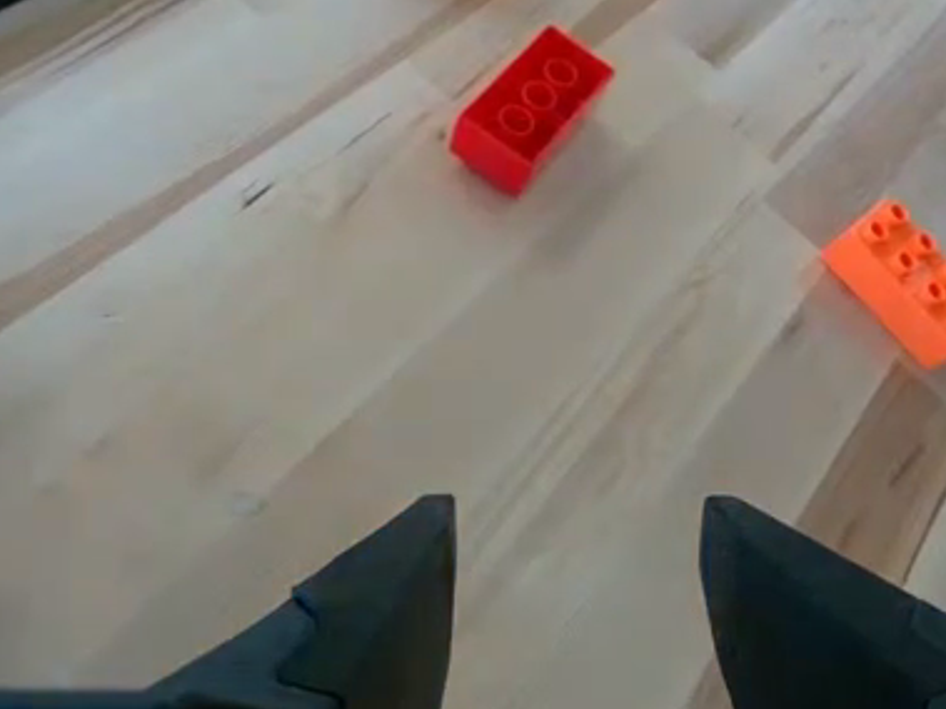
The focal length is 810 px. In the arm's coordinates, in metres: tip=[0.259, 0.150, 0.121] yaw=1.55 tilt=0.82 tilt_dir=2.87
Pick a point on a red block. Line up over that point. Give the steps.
Red block: pixel (530, 111)
Where the gripper would land: (427, 663)
Gap right in the picture ≈ 0.023 m
Gap up in the picture ≈ 0.189 m
Picture right, in the arm's axes = (cos(yaw), sin(yaw)) = (cos(1.55), sin(1.55)) = (0.021, 1.000)
Picture up, in the arm's axes = (-sin(yaw), cos(yaw)) = (-1.000, 0.021)
Move = gap right · picture right + gap up · picture up = 0.023 · (0.021, 1.000) + 0.189 · (-1.000, 0.021) = (-0.189, 0.027) m
Goal = tip + move = (0.259, 0.150) + (-0.189, 0.027) = (0.070, 0.177) m
Distance to move = √((-0.189)² + 0.027²) = 0.191 m
Lined up already (within 0.02 m)? 0.191 ≥ 0.02, so no
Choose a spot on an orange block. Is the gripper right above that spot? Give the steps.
Orange block: pixel (912, 283)
Where the gripper would land: (427, 663)
Gap right in the picture ≈ 0.179 m
Gap up in the picture ≈ 0.145 m
Picture right, in the arm's axes = (cos(yaw), sin(yaw)) = (cos(1.55), sin(1.55)) = (0.021, 1.000)
Picture up, in the arm's axes = (-sin(yaw), cos(yaw)) = (-1.000, 0.021)
Move = gap right · picture right + gap up · picture up = 0.179 · (0.021, 1.000) + 0.145 · (-1.000, 0.021) = (-0.141, 0.182) m
Goal = tip + move = (0.259, 0.150) + (-0.141, 0.182) = (0.118, 0.332) m
Distance to move = √((-0.141)² + 0.182²) = 0.230 m
Lined up (within 0.02 m)? 0.230 ≥ 0.02, so no
